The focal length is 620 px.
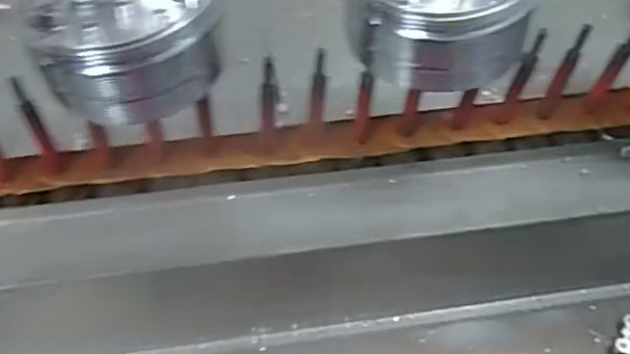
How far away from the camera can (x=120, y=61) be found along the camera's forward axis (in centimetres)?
49.5

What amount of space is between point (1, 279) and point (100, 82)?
0.281 m

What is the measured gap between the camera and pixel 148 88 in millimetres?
511

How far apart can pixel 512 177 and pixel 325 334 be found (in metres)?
0.282

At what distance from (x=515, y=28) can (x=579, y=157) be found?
0.787 feet

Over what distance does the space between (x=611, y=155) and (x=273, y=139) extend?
0.382 m

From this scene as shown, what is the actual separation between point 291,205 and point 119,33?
12.79 inches

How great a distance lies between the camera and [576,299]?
2.680 feet

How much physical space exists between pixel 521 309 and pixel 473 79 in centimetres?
36.5

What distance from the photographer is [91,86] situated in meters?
0.507

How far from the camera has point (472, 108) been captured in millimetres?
687

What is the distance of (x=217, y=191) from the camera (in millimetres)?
746

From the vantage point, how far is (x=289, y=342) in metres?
0.742

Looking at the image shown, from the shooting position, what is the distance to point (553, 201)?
66.6cm

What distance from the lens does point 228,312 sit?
0.830 m

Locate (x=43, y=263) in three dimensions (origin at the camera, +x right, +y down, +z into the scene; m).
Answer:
(-0.299, 0.095, 0.673)

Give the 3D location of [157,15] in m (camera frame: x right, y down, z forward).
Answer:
(-0.134, -0.137, 0.524)

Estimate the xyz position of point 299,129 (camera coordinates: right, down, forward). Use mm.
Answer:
(-17, -51, 665)
